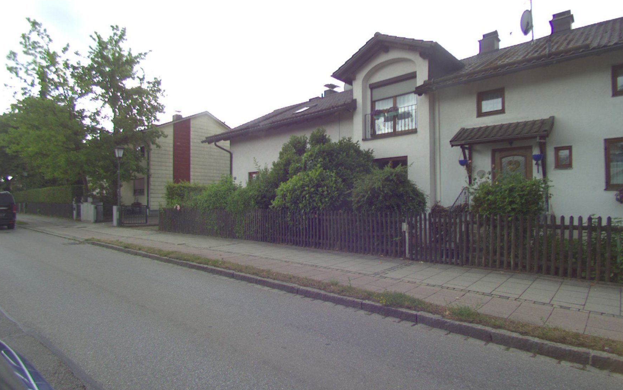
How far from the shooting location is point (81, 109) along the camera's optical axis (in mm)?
22307

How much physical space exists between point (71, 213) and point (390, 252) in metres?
24.3

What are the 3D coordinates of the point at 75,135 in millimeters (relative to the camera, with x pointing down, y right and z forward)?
(-4015, -16304, 24019)

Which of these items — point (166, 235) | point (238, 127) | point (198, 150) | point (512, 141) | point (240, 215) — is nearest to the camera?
point (512, 141)

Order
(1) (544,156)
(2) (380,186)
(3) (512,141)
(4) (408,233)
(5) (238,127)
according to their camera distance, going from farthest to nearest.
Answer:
(5) (238,127) → (3) (512,141) → (1) (544,156) → (2) (380,186) → (4) (408,233)

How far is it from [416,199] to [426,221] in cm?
127

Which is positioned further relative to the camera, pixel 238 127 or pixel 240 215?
pixel 238 127

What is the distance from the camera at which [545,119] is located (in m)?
9.69

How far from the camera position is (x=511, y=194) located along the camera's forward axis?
6.59m

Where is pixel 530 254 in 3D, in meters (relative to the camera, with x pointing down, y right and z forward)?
(1.05, 3.98, 6.50)

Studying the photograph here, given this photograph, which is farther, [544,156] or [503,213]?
[544,156]

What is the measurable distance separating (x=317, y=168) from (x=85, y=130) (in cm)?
2003

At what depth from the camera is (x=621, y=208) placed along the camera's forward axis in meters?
8.80

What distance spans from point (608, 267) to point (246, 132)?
14.4 meters

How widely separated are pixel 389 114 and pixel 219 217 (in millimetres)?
7002

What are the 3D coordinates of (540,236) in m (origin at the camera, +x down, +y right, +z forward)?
(0.71, 4.05, 6.35)

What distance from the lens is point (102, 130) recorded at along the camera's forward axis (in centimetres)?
2523

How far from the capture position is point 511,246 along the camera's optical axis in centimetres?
653

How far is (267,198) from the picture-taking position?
38.5 feet

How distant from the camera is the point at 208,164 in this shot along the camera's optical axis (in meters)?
30.3

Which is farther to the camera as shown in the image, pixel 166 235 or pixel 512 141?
pixel 166 235

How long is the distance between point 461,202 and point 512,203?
4882 millimetres

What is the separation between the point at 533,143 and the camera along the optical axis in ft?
32.9
